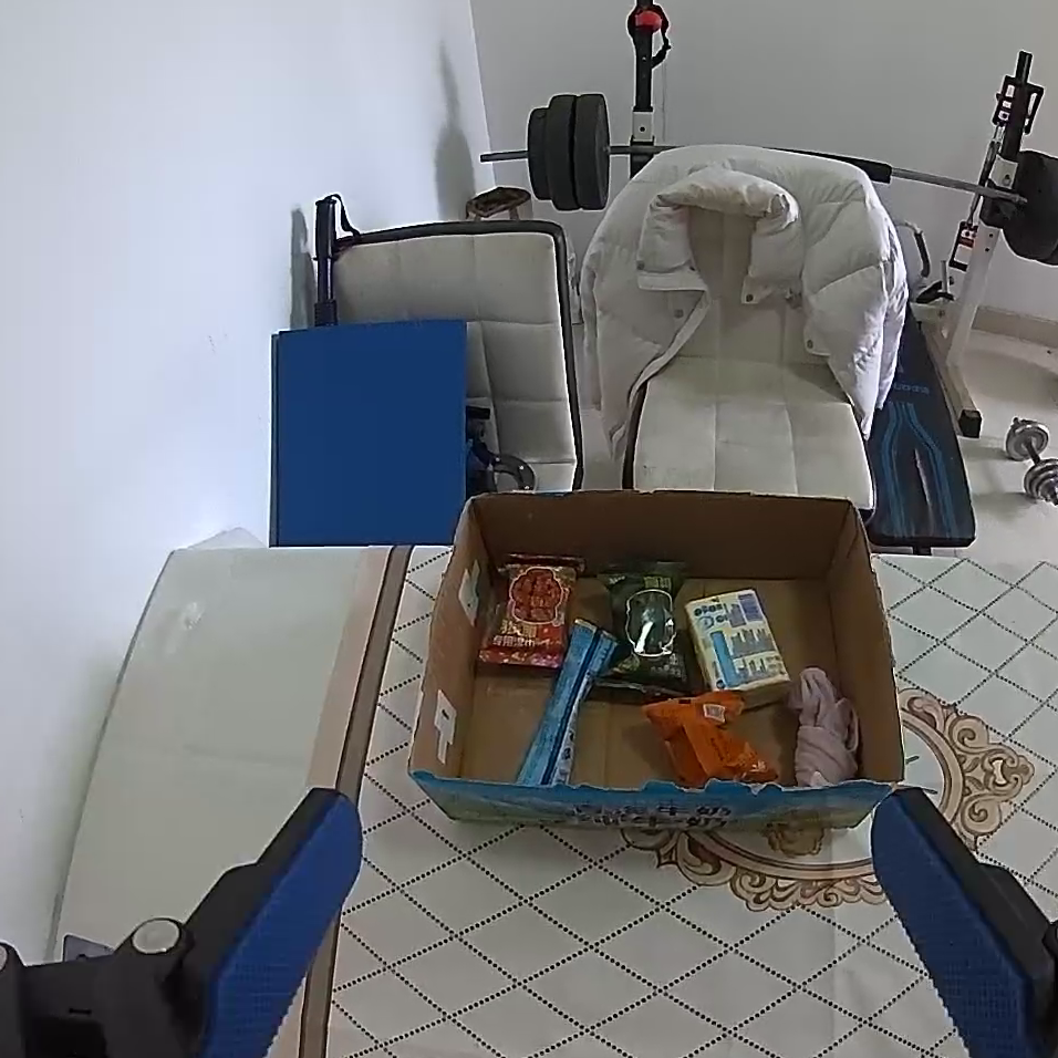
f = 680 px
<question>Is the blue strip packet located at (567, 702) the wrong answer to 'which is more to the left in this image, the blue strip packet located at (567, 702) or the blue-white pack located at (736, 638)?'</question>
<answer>no</answer>
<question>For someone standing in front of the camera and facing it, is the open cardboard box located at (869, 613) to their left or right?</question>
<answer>left</answer>
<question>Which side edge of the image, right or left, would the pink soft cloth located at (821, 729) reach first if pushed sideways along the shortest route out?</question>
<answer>right</answer>
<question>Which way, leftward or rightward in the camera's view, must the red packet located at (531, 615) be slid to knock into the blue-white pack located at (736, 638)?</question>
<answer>rightward</answer>
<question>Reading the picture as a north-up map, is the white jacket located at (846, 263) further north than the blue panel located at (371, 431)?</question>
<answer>yes</answer>
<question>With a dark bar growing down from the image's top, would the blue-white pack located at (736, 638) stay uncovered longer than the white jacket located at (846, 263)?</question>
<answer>yes</answer>
